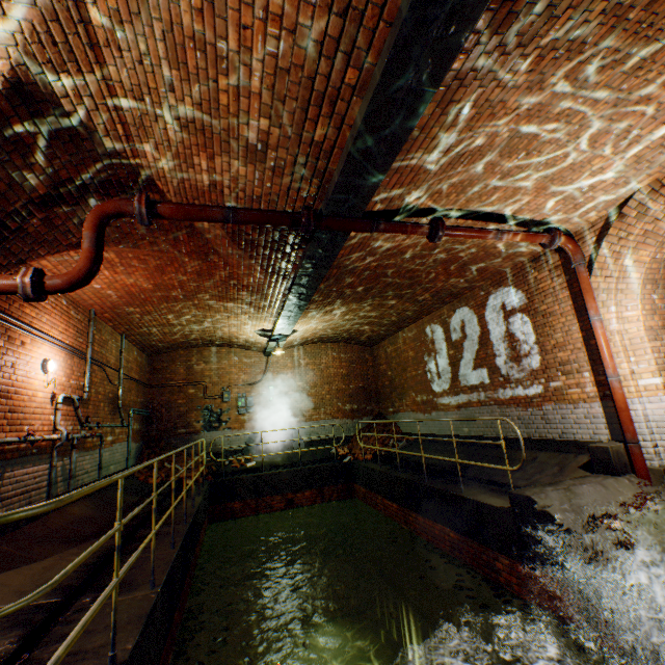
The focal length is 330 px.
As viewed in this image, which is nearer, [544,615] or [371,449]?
[544,615]

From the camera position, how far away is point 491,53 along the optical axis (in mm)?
2932

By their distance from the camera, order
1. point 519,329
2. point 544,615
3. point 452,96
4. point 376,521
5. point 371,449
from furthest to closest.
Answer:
1. point 371,449
2. point 376,521
3. point 519,329
4. point 544,615
5. point 452,96

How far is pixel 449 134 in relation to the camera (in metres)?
3.83

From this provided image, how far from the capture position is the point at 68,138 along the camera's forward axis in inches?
134

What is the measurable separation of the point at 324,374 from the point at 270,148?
11.5 metres

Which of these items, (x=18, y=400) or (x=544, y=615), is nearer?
(x=544, y=615)

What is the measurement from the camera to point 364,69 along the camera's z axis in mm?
2865

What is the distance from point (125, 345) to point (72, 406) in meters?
3.69

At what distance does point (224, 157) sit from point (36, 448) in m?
5.54

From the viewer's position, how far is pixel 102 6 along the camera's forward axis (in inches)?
99.6

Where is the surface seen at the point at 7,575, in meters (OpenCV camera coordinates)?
(-3.62, 2.71, 3.71)

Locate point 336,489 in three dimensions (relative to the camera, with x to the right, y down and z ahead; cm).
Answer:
(12, 535, 1130)

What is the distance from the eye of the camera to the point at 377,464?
10125 millimetres

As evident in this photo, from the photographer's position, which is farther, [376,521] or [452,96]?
[376,521]

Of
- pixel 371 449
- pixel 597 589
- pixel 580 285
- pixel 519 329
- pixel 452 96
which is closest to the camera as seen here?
pixel 452 96

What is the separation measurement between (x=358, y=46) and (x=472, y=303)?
7.28m

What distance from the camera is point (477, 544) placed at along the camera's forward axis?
566cm

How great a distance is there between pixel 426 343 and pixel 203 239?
25.5ft

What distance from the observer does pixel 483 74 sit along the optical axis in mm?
3131

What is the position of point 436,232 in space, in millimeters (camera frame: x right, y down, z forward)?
(1586, -1523, 5051)

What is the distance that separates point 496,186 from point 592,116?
1.33 metres

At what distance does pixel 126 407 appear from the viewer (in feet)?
32.7
